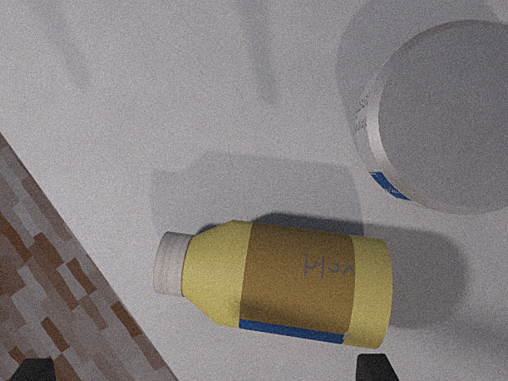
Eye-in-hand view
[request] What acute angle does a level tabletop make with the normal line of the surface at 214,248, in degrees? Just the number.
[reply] 42
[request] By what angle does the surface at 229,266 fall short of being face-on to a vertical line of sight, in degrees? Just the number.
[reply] 20
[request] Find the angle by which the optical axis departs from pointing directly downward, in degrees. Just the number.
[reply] 5
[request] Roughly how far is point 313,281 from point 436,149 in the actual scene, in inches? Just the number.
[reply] 3.1
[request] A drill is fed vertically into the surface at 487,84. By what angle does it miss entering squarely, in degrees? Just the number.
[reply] 0
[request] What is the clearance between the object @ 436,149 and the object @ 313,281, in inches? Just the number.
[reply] 0.9
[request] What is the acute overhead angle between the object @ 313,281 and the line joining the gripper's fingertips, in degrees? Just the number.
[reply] 7
